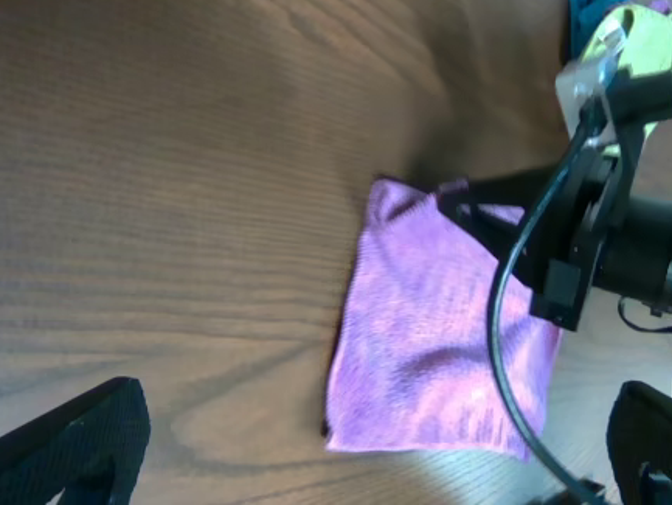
lateral move to align with the cloth at <412, 389>: Right by 2.9 cm
the cloth at <412, 389> z-depth: 36.9 cm
